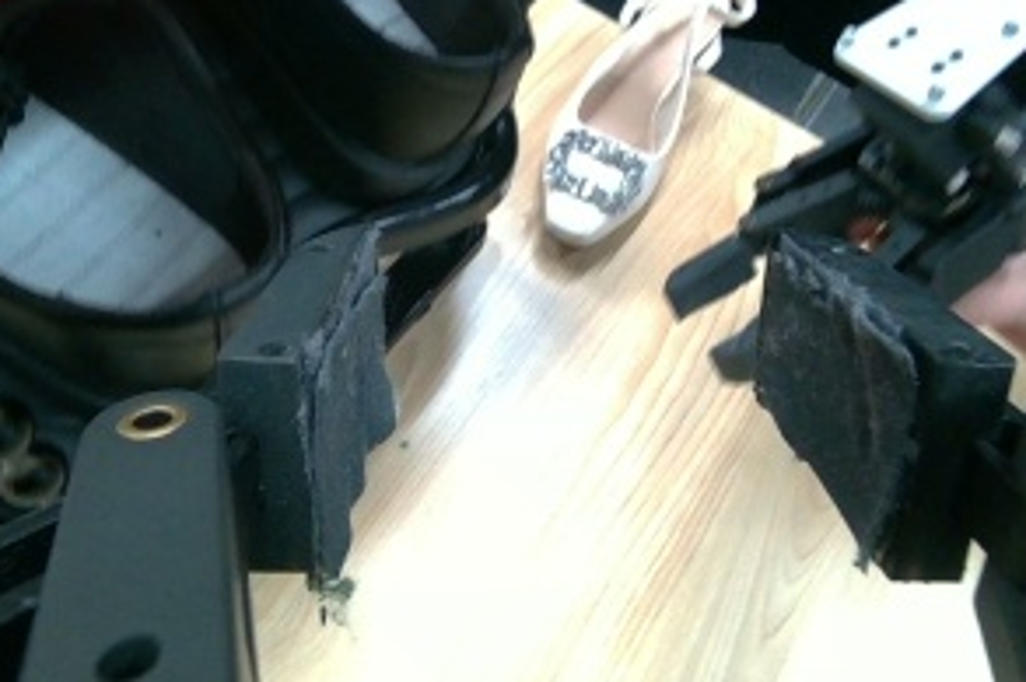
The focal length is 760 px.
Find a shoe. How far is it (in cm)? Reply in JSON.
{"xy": [607, 180], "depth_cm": 45.0}
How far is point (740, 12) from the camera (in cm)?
50.9
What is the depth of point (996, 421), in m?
0.073
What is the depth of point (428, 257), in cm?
42.8
